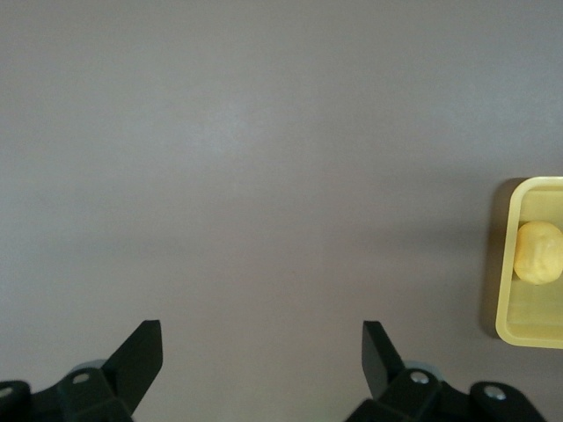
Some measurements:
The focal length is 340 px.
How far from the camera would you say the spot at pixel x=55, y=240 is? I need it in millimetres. About 653 mm.
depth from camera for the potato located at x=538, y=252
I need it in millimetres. About 484 mm.
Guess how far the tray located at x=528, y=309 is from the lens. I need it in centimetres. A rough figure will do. About 54 cm.
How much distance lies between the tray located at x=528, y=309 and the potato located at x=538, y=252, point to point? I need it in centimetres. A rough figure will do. About 11 cm.
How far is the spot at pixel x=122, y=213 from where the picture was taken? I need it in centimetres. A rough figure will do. About 62 cm.
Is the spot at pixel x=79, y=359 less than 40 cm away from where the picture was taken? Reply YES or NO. NO.
